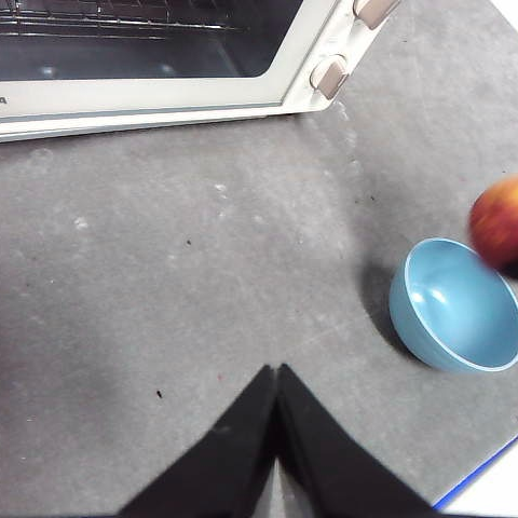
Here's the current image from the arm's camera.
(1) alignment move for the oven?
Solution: 0.162 m left / 0.075 m up
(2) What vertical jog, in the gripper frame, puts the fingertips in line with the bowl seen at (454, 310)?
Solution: 0.138 m down
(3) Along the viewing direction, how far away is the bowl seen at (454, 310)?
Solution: About 0.467 m
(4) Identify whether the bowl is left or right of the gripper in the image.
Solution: Right
